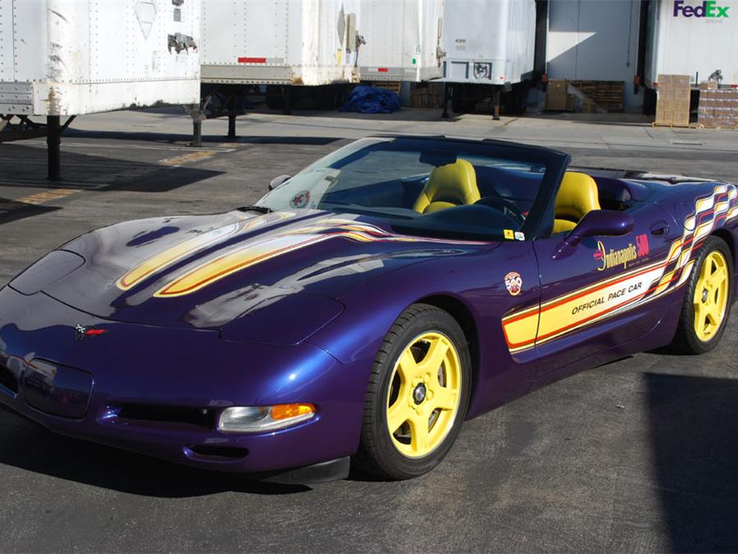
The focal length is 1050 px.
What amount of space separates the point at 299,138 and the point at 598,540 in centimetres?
1803

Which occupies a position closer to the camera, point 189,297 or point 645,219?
point 189,297

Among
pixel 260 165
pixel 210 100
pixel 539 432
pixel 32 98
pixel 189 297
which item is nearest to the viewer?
pixel 189 297

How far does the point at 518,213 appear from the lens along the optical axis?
16.2ft

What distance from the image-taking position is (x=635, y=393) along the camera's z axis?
5.31 meters

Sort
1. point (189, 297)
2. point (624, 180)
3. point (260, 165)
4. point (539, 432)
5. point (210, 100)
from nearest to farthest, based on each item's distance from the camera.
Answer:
point (189, 297)
point (539, 432)
point (624, 180)
point (260, 165)
point (210, 100)

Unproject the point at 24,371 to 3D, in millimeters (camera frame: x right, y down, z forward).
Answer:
(-1244, 341, 3781)

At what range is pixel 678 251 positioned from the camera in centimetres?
560

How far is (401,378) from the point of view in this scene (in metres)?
3.96

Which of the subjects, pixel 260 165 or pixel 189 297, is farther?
pixel 260 165

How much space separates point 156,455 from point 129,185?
10295mm

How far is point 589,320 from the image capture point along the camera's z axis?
4967mm

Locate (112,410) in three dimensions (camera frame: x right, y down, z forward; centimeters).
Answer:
(-87, 45, 356)

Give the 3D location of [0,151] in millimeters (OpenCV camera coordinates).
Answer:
(-5878, -1992, 16695)

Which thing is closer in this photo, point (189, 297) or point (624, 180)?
point (189, 297)

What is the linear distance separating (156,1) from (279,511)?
829cm

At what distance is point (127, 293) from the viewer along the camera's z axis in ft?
13.2

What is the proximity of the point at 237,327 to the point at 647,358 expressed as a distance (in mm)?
3074

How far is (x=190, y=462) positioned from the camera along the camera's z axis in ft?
11.5

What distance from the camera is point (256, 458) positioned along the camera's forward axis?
137 inches

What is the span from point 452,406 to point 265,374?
975 mm

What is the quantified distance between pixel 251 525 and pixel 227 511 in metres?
0.15

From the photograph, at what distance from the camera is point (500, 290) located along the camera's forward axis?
4.36 m
